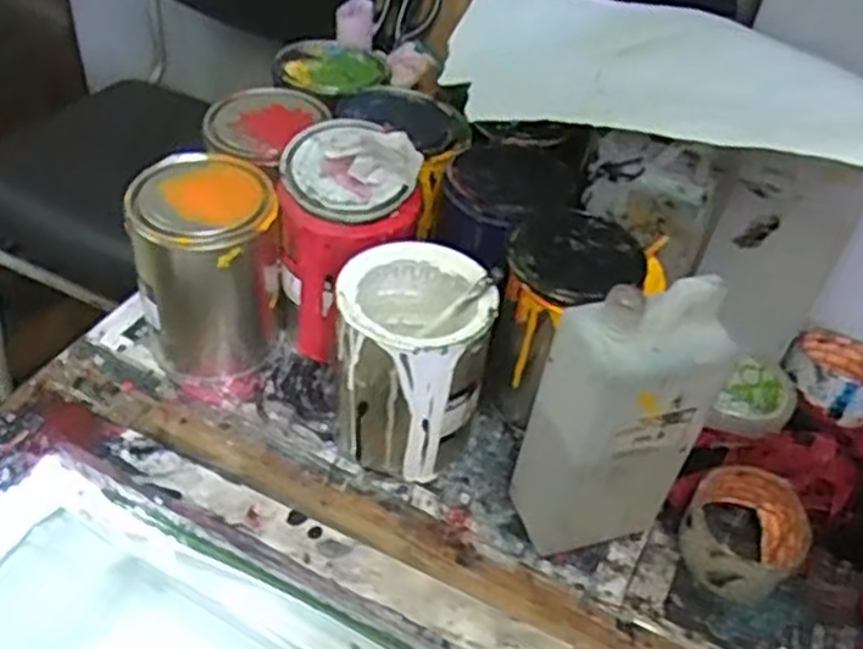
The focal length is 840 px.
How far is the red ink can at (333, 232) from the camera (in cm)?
69.2
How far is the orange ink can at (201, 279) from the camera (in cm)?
67.5
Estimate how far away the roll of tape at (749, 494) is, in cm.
61.1
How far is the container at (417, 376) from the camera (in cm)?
63.1
